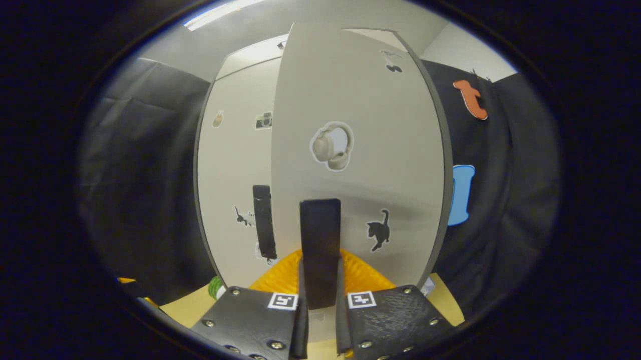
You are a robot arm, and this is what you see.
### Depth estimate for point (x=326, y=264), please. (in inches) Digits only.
4.5

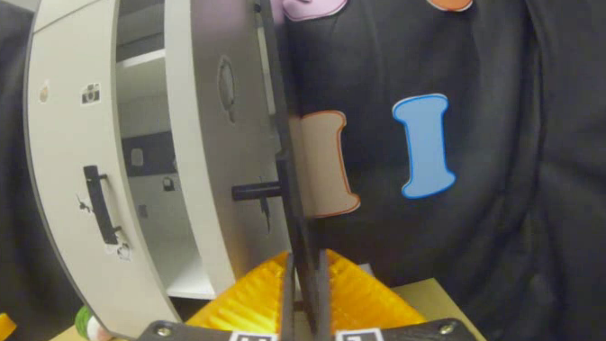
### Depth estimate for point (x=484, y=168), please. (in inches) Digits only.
28.7

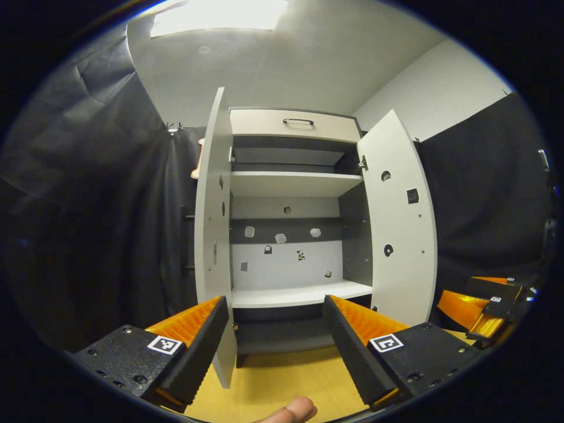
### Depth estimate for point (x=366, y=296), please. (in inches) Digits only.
21.5

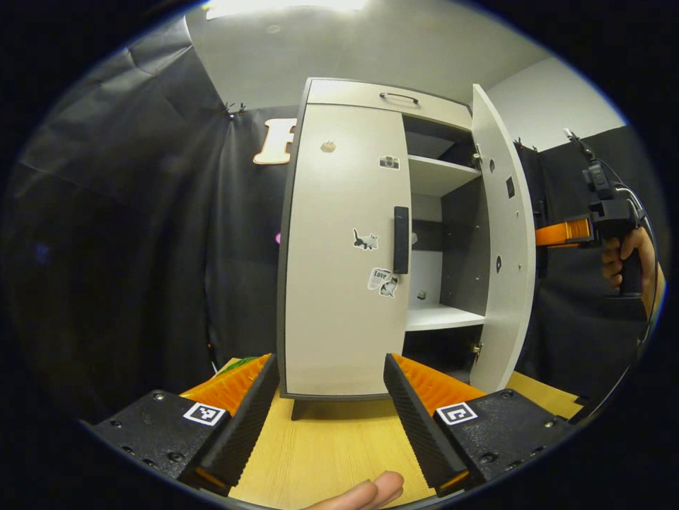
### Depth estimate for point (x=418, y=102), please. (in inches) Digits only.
18.5

